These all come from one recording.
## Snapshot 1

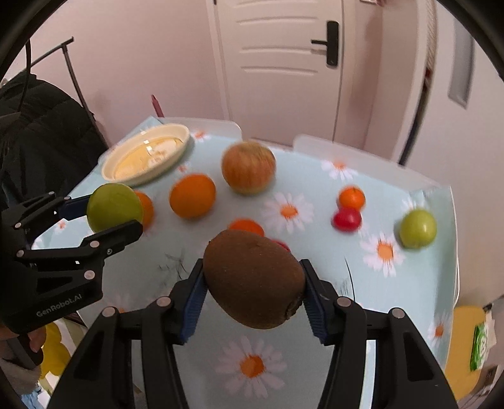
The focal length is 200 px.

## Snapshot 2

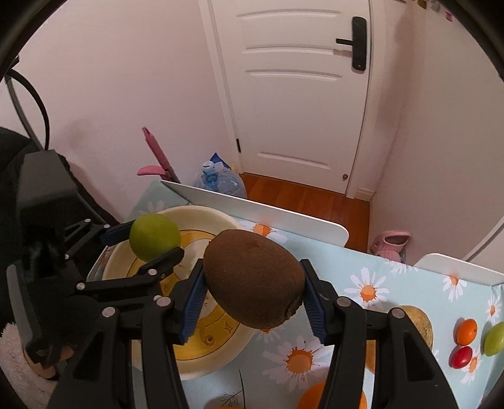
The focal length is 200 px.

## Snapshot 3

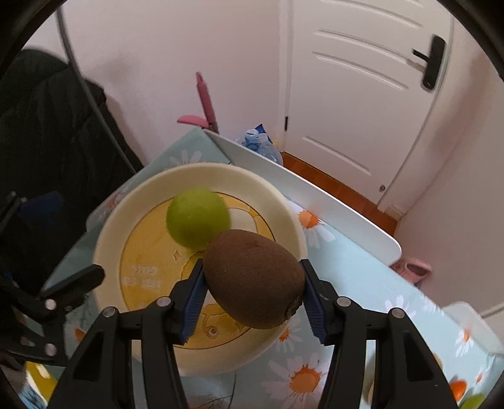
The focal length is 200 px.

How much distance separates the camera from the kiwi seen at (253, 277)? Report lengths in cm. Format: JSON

{"estimate_cm": 8.9}

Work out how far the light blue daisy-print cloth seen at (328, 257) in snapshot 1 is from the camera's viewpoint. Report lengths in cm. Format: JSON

{"estimate_cm": 19.3}

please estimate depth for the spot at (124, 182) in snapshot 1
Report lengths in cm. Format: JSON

{"estimate_cm": 27.4}

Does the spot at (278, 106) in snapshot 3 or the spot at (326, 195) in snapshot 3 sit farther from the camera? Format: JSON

{"estimate": "spot at (278, 106) in snapshot 3"}

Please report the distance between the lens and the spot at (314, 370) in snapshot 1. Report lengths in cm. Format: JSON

{"estimate_cm": 11.6}

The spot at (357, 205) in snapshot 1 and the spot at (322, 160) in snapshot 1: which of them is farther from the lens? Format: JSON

{"estimate": "spot at (322, 160) in snapshot 1"}

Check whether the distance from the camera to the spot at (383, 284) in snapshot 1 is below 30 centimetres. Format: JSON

{"estimate": true}

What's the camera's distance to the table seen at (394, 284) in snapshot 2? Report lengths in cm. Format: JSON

{"estimate_cm": 16.4}

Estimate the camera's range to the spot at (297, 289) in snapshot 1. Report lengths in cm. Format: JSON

{"estimate_cm": 8.7}

